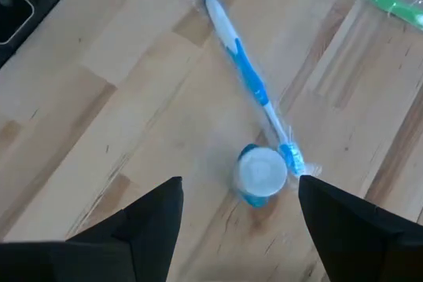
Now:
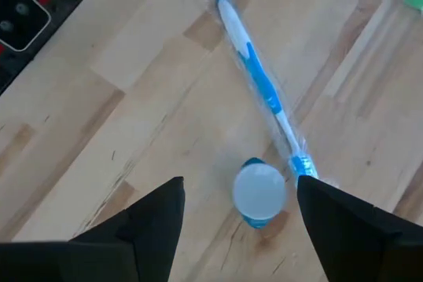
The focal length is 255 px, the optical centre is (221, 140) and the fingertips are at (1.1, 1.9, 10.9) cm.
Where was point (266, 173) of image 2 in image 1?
[270, 157]
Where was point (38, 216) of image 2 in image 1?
[30, 213]
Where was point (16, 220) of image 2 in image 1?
[7, 218]
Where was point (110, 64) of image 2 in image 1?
[99, 59]
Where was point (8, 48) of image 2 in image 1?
out of view
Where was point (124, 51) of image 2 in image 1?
[113, 46]
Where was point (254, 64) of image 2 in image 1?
[242, 59]
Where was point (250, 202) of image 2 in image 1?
[255, 182]
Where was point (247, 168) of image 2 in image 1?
[248, 153]
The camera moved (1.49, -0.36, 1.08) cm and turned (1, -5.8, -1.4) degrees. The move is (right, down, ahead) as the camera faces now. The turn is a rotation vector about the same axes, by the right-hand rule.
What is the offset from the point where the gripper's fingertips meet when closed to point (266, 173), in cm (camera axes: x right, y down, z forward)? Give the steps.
Same point in image 1: (270, 157)
Lens distortion: small
With the camera's turn undone = (270, 157) rotated by (-1, 5.8, 1.4) degrees = (297, 164)
Parallax in x = 297 - 266 = 31 px
Pixels from centre = 297 - 221 = 76 px
Depth = (focal length × move right - pixels from centre × move ahead) / parallax = (255 × 1.49 - 76 × 1.08) / 31 = (379.95 - 82.08) / 31 = 297.87 / 31 = 9.6 cm
Right of the camera = (x - centre x) × depth / focal length = (266 - 221) × 9.6 / 255 = 1.7 cm
Down from the camera = (y - centre y) × depth / focal length = (173 - 140) × 9.6 / 255 = 1.2 cm
Offset = (right, down, depth) - fingertips = (1.7, 1.2, 9.6) - (1.1, 1.9, 10.9) = (0.6, -0.7, -1.3) cm
Between the fingers? maybe
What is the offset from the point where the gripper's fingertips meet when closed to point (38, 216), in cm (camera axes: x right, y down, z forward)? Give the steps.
Same point in image 1: (30, 213)
Lens distortion: small
With the camera's turn undone = (30, 213) rotated by (-1, 5.8, 1.4) degrees = (65, 209)
Parallax in x = 65 - 38 = 27 px
Pixels from centre = 65 - 221 = -156 px
Depth = (focal length × move right - pixels from centre × move ahead) / parallax = (255 × 1.49 - (-156) × 1.08) / 27 = (379.95 - (-168.48)) / 27 = 548.43 / 27 = 20.3 cm
Right of the camera = (x - centre x) × depth / focal length = (38 - 221) × 20.3 / 255 = -14.6 cm
Down from the camera = (y - centre y) × depth / focal length = (216 - 140) × 20.3 / 255 = 6.1 cm
Offset = (right, down, depth) - fingertips = (-14.6, 6.1, 20.3) - (1.1, 1.9, 10.9) = (-15.7, 4.2, 9.4) cm
Between the fingers? no
